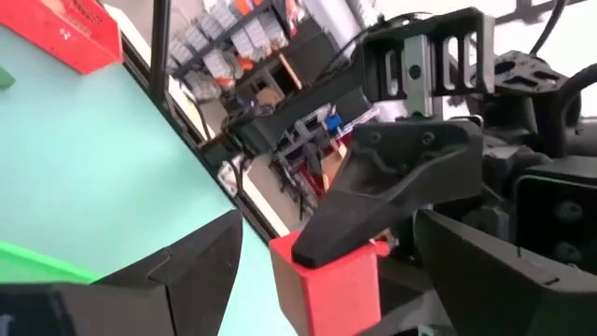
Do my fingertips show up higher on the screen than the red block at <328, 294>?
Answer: Yes.
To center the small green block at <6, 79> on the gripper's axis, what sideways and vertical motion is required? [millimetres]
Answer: In the gripper's frame, pointing the fingers straight at the small green block at <6, 79> calls for a shift of 288 mm to the left and 36 mm up.
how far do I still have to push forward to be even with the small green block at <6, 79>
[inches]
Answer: The approach-axis offset between the TCP and the small green block at <6, 79> is 7.8 in.
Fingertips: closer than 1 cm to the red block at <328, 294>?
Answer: No.
